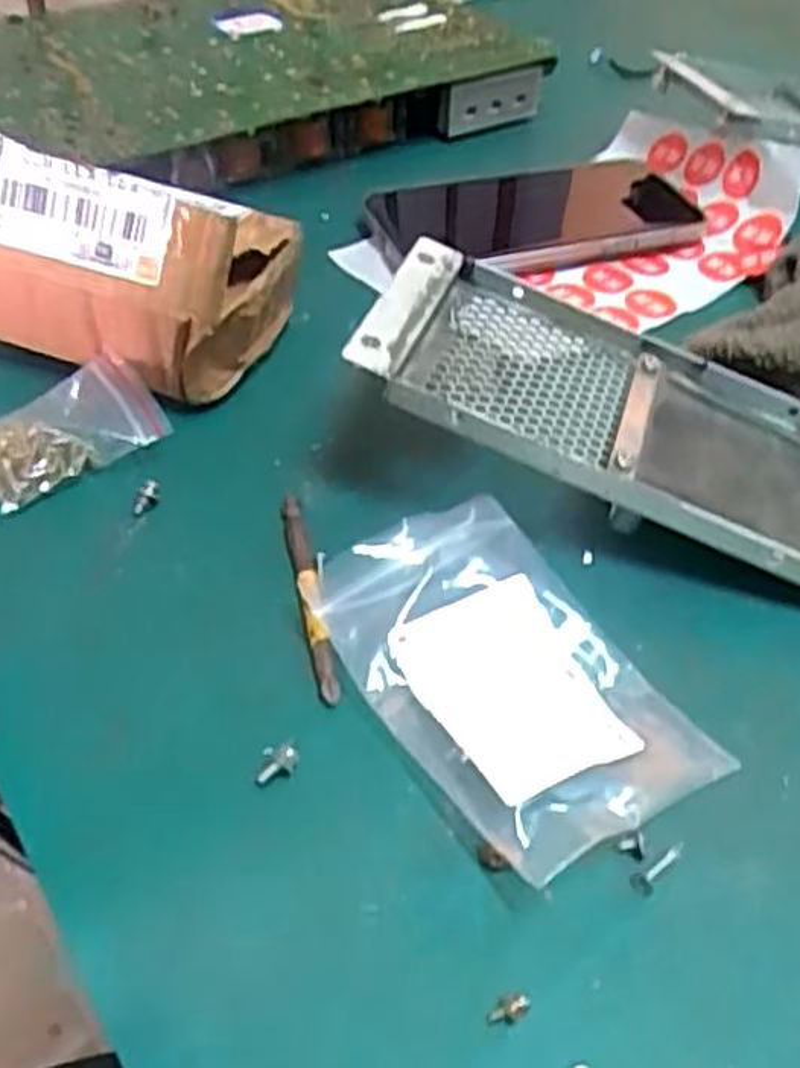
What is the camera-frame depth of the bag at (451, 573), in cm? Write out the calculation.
Opposite edges: (366, 540), (638, 834)
Physical size across the line of sight ≈ 11.9 cm
Apparent size = √((638 - 366)² + (834 - 540)²) = 401 px
Focal length ≈ 1000 px
Depth = focal length · physical size / apparent size = 1000 · 11.9 / 401 = 29.7 cm
